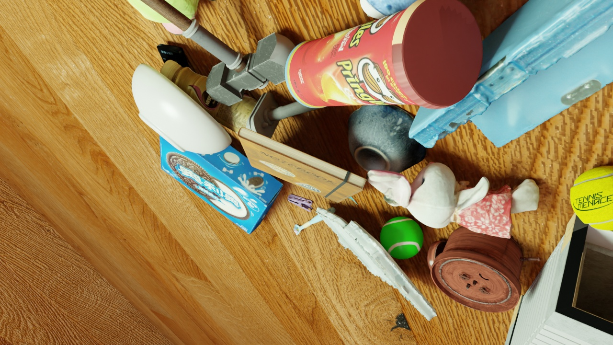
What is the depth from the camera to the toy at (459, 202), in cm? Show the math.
Edges: (367, 177), (537, 207)
Actual span parallel to the image plane: about 21.4 cm
Apparent span = sqrt((537 - 367)^2 + (207 - 177)^2) = 173 px
Focal length: about 440 px
Distance from the camera = focal length * actual span / apparent span = 440 * 21.4 / 173 = 54.4 cm
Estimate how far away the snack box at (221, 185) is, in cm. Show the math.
Edges: (160, 136), (265, 215)
Actual span parallel to the image plane: about 25.2 cm
Apparent span = sqrt((265 - 160)^2 + (215 - 136)^2) = 131 px
Distance from the camera = focal length * actual span / apparent span = 440 * 25.2 / 131 = 84.6 cm
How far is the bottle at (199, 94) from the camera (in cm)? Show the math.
Edges: (160, 72), (250, 115)
Actual span parallel to the image plane: about 15.3 cm
Apparent span = sqrt((250 - 160)^2 + (115 - 72)^2) = 100 px
Distance from the camera = focal length * actual span / apparent span = 440 * 15.3 / 100 = 67.3 cm
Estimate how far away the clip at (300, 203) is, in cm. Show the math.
Edges: (287, 198), (312, 207)
Actual span parallel to the image plane: about 4.8 cm
Apparent span = sqrt((312 - 287)^2 + (207 - 198)^2) = 27 px
Distance from the camera = focal length * actual span / apparent span = 440 * 4.8 / 27 = 78.2 cm
